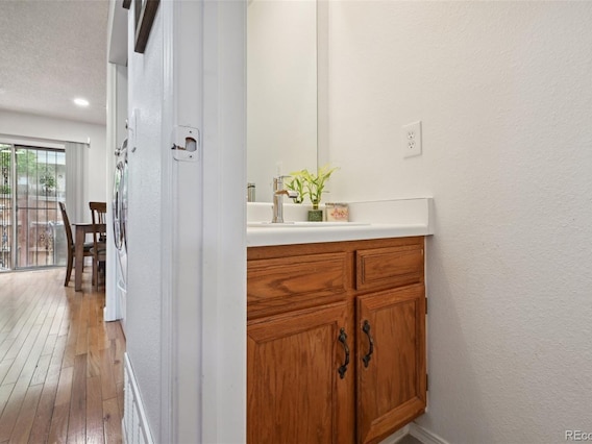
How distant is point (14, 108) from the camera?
15.0 ft

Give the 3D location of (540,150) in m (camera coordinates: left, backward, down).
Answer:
(-0.70, -0.89, -0.20)

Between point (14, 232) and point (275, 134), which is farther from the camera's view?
point (14, 232)

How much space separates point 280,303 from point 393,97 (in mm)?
1002

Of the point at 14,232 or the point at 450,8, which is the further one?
the point at 14,232

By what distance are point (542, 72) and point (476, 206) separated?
418 mm

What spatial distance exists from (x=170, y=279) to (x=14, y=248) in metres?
5.96

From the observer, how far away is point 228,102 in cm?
58

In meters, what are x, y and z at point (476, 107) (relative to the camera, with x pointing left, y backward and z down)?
(-0.60, -1.04, -0.38)

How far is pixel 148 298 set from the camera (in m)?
0.88

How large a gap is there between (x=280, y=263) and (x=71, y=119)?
5863 millimetres

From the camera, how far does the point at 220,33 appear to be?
1.86 feet

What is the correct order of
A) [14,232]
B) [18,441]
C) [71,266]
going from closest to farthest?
[18,441]
[71,266]
[14,232]

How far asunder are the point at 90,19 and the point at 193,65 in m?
2.87

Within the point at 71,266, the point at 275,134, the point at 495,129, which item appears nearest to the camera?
the point at 495,129

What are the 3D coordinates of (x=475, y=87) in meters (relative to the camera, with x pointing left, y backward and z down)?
(-0.60, -1.04, -0.45)

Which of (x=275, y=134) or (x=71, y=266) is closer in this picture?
(x=275, y=134)

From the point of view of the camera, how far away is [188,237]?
1.81 feet

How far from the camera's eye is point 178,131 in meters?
0.55

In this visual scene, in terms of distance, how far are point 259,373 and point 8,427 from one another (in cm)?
128

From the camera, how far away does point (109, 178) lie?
263 centimetres

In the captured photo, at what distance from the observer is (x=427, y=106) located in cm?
119

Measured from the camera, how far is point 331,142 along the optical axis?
166cm
